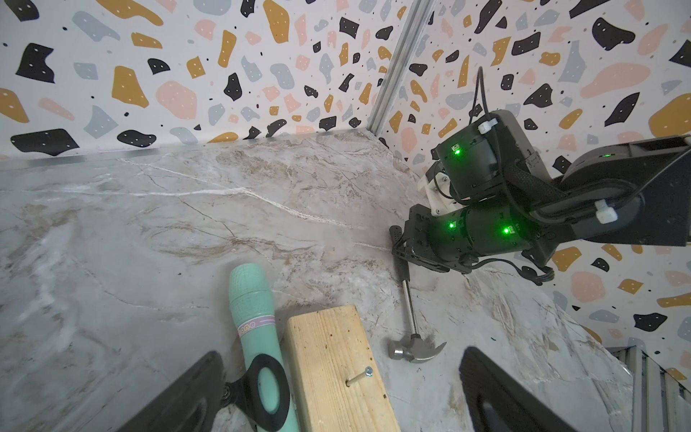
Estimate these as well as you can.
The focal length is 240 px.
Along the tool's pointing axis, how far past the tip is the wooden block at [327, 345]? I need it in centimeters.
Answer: 10 cm
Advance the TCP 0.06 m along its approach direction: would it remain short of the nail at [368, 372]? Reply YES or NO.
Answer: YES
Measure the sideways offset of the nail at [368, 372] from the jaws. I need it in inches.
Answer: 1 in to the right
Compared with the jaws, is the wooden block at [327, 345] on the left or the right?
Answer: left
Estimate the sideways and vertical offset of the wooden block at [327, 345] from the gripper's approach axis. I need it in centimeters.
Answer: 1 cm to the left, then 13 cm down
